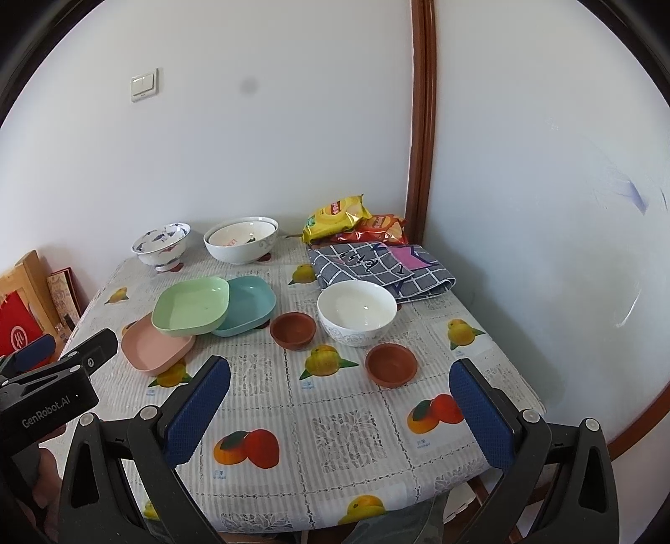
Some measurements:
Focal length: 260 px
What's the depth to the point at column 372, row 189? (in millimeters) Leave out the unit.
757

What's the depth to the point at column 444, row 123? (in millimeters) Leave out the unit.
581

What's the depth to the point at column 347, row 188? (in millimeters) Leave out the unit.
736

What's the depth to the point at column 438, row 191? (in millimeters) Leave out the unit.
692

What's the depth to the point at column 338, row 393? (in millimeters) Leave out the unit.
324

What's the depth to the point at column 284, row 483? (in millimeters) Leave out the unit.
219

